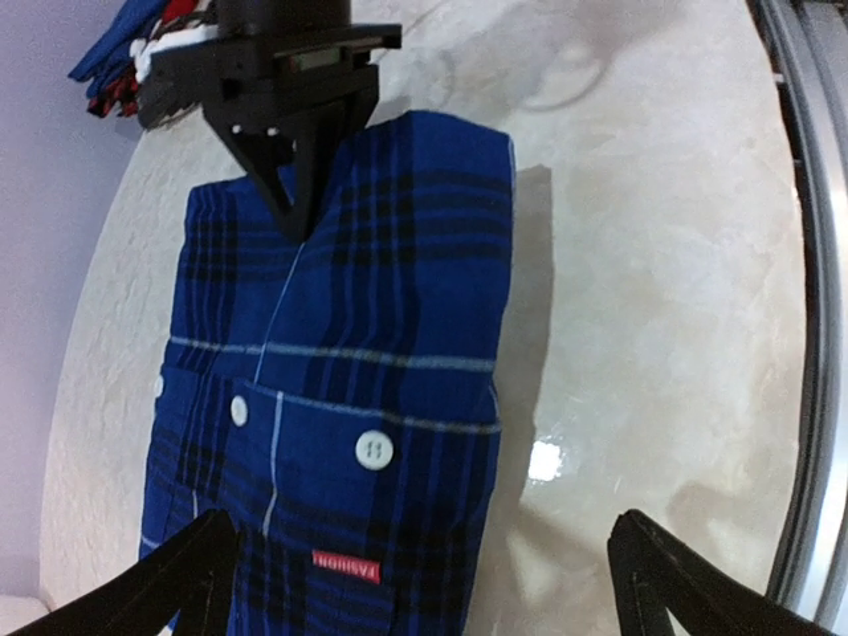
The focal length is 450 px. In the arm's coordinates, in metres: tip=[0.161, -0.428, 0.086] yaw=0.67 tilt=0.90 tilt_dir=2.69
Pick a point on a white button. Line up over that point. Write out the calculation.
White button: pixel (375, 449)
Spot straight below the gripper: (522, 511)
Error right in the image ≈ -0.037 m
Error up in the image ≈ 0.024 m
Image right, in the arm's axes = (cos(yaw), sin(yaw)) = (cos(0.67), sin(0.67)) = (0.784, 0.621)
Image up, in the arm's axes = (-sin(yaw), cos(yaw)) = (-0.621, 0.784)
Move = error right * image right + error up * image up = -0.037 * (0.784, 0.621) + 0.024 * (-0.621, 0.784) = (-0.044, -0.004) m
New position = tip + move = (0.161, -0.428) + (-0.044, -0.004) = (0.117, -0.432) m
Distance to move = sqrt((-0.044)^2 + (-0.004)^2) = 0.044 m
Lined up before moving (within 0.02 m)? 0.044 >= 0.02, so no
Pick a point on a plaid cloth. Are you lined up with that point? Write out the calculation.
Plaid cloth: pixel (334, 338)
Spot straight below the gripper: (522, 511)
Error right in the image ≈ -0.055 m
Error up in the image ≈ 0.065 m
Image right, in the arm's axes = (cos(yaw), sin(yaw)) = (cos(0.67), sin(0.67)) = (0.784, 0.621)
Image up, in the arm's axes = (-sin(yaw), cos(yaw)) = (-0.621, 0.784)
Move = error right * image right + error up * image up = -0.055 * (0.784, 0.621) + 0.065 * (-0.621, 0.784) = (-0.083, 0.017) m
New position = tip + move = (0.161, -0.428) + (-0.083, 0.017) = (0.078, -0.411) m
Distance to move = sqrt((-0.083)^2 + 0.017^2) = 0.085 m
Lined up (within 0.02 m)? 0.085 >= 0.02, so no
